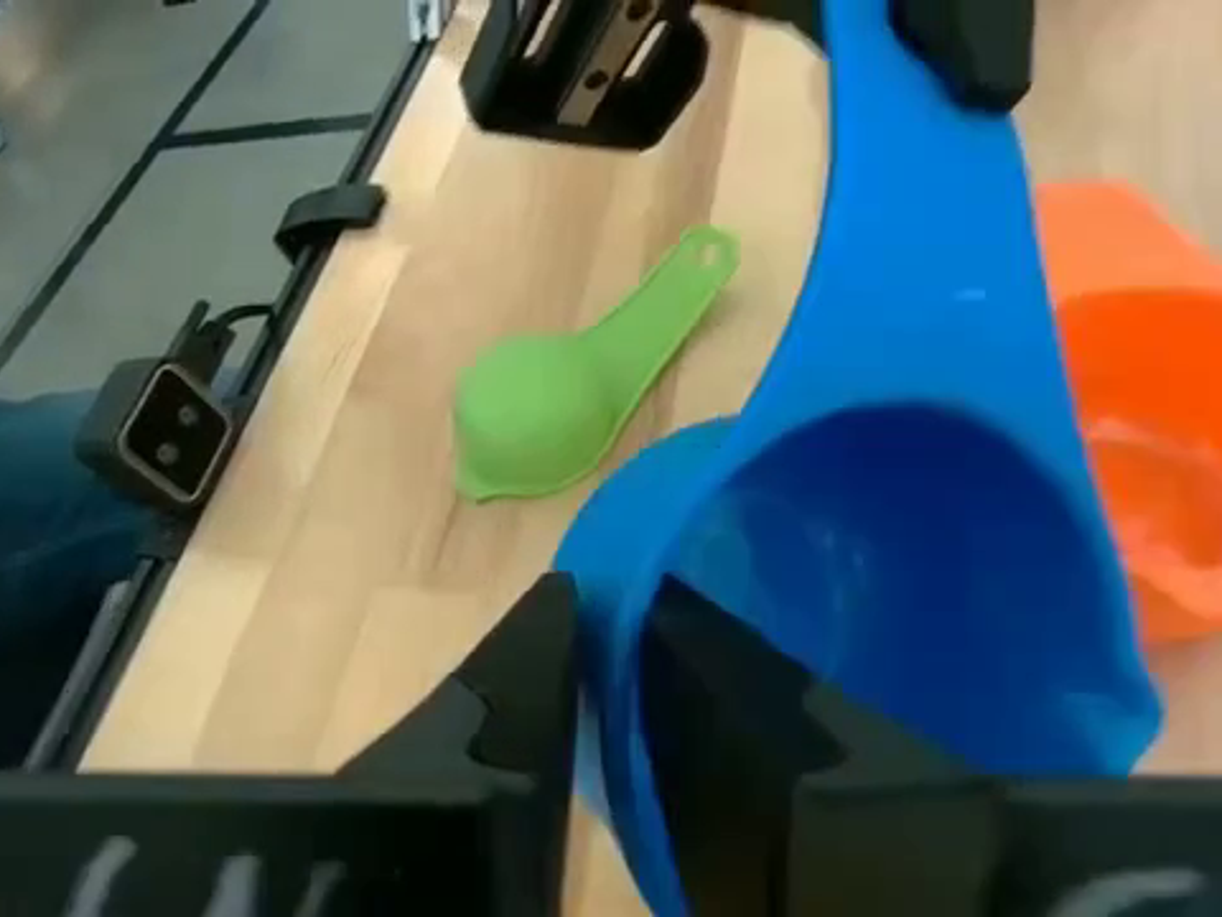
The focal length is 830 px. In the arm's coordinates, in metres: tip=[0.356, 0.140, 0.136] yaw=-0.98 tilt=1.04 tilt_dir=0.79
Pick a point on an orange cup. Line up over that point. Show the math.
Orange cup: at (1197, 357)
Where the gripper would land: (601, 602)
Error right in the picture ≈ 0.135 m
Error up in the picture ≈ 0.094 m
Picture right, in the arm's axes = (cos(yaw), sin(yaw)) = (cos(-0.98), sin(-0.98)) = (0.557, -0.830)
Picture up, in the arm's axes = (-sin(yaw), cos(yaw)) = (0.830, 0.557)
Move = error right × picture right + error up × picture up = 0.135 × (0.557, -0.830) + 0.094 × (0.830, 0.557) = (0.153, -0.060) m
Target = tip + move = (0.356, 0.140) + (0.153, -0.060) = (0.509, 0.080) m
Length of the move = √(0.153² + (-0.060)²) = 0.164 m
Already lined up (within 0.02 m)? 0.164 ≥ 0.02, so no
